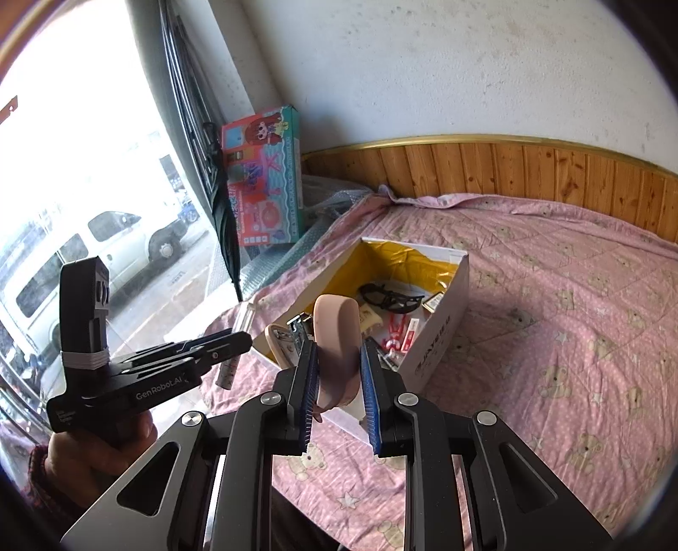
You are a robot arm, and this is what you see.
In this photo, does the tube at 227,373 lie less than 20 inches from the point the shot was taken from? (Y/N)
Y
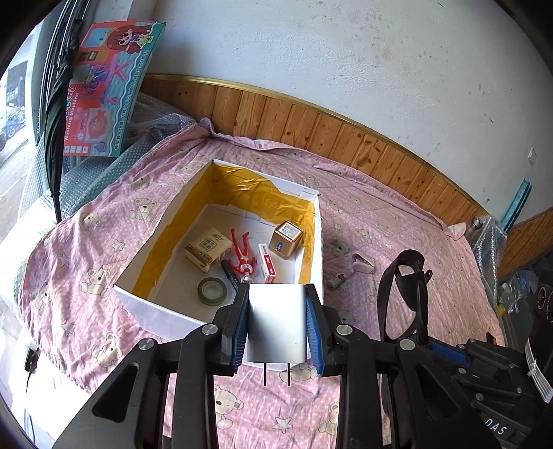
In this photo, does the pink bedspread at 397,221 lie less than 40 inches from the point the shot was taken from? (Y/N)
Y
